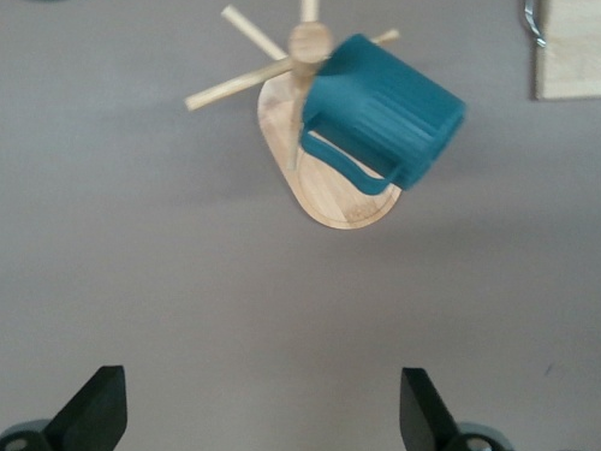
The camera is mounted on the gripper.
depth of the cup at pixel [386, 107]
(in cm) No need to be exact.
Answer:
It's about 32 centimetres away.
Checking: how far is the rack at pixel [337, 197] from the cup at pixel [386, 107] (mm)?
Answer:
roughly 261 millimetres
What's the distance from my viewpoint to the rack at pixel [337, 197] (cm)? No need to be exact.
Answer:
I'd say 57 centimetres.
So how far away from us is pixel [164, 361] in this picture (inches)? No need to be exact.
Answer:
Depth: 24 inches.
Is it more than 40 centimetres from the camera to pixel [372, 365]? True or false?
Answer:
true
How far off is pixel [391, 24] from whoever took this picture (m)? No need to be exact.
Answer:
Maybe 0.55 metres.
